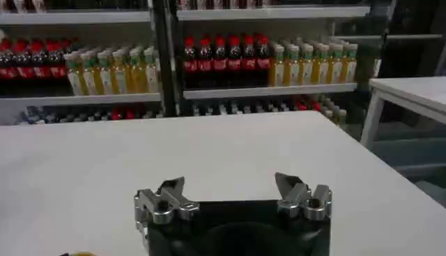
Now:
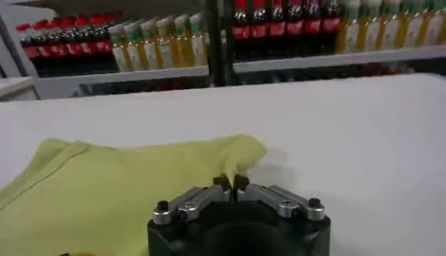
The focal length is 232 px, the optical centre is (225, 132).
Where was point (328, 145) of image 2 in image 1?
[232, 163]
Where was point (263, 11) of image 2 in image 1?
[208, 49]
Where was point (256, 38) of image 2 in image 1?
[202, 71]
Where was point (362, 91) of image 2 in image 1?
[268, 123]
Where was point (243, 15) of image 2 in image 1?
[191, 52]
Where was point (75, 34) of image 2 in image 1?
[28, 58]
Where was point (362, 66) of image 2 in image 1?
[291, 95]
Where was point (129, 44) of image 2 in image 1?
[85, 70]
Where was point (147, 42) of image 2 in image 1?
[103, 69]
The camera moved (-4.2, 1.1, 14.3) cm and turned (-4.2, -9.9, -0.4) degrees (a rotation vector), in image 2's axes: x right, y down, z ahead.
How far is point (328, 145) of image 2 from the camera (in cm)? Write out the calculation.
Same point in image 1: (232, 163)
Lens distortion: small
Without the rotation = (232, 163) rotated by (4.2, 9.9, 0.4) degrees = (272, 146)
Shift in x = 272 − 328 = -56 px
Pixels from centre = 272 − 225 = 47 px
Depth = (focal length × move right − pixels from centre × move ahead) / shift = (232 × (-4.2) − 47 × 14.3) / (-56) = (-974.4 − 672.1) / (-56) = -1646.5 / (-56) = 29.4 cm
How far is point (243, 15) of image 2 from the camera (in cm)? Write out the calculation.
Same point in image 1: (191, 52)
Lens distortion: small
Without the rotation = (191, 52) rotated by (4.2, 9.9, 0.4) degrees = (232, 33)
Shift in y = 33 − 15 = 18 px
Pixels from centre = 33 − 132 = -99 px
Depth = (focal length × move down − pixels from centre × move ahead) / shift = (232 × 1.1 − (-99) × 14.3) / 18 = (255.2 − (-1415.7)) / 18 = 1670.9 / 18 = 92.8 cm
